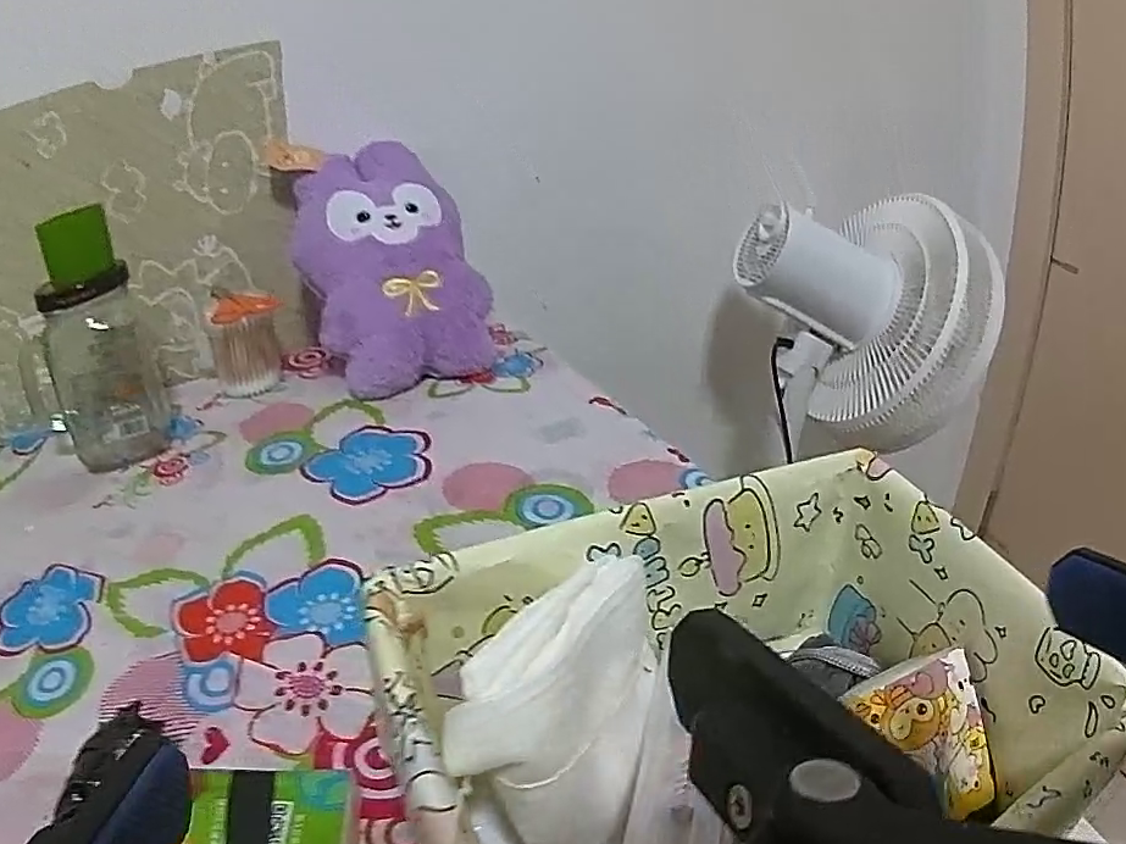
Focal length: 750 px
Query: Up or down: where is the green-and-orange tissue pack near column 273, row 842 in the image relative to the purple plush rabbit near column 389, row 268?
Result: down
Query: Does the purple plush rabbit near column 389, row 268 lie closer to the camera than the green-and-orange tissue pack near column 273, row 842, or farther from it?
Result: farther
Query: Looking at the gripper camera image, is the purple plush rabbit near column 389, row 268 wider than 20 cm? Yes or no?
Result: no
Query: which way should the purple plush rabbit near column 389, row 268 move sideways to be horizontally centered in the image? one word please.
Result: right
